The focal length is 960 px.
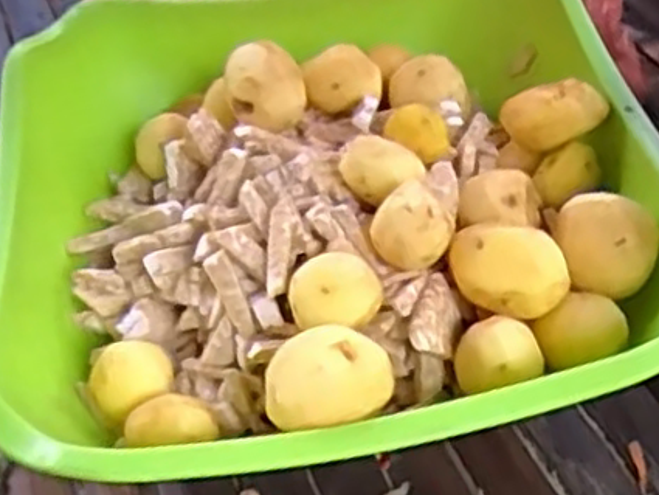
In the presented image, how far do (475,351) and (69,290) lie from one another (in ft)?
0.587

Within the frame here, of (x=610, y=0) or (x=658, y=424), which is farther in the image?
(x=610, y=0)

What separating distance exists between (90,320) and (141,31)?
16.4 cm

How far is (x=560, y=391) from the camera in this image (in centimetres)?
32.3

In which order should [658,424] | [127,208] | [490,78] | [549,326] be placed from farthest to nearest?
[490,78] > [127,208] > [658,424] > [549,326]

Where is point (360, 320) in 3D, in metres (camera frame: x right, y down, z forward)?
(0.011, 0.026, 0.348)

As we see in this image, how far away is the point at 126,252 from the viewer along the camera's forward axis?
0.410 meters

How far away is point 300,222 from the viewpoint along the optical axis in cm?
37.9

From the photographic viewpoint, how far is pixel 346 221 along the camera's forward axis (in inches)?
14.88

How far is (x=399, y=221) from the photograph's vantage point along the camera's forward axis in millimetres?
356

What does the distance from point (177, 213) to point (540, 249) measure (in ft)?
0.507

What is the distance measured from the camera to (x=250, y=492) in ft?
1.309

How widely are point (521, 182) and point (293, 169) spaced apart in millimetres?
93

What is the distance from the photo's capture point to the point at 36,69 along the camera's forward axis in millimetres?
468

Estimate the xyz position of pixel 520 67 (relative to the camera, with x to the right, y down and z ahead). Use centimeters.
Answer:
(9.9, -9.4, 49.9)

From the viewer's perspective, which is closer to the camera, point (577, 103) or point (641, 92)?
point (577, 103)

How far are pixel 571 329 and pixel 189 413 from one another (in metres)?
0.144

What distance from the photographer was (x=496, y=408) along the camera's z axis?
0.324 m

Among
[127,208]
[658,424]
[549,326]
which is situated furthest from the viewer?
[127,208]

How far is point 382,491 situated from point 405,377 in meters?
0.058

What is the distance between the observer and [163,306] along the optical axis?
408 millimetres

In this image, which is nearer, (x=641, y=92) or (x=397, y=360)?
(x=397, y=360)

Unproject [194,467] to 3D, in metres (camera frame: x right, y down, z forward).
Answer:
(-0.043, 0.071, 0.311)
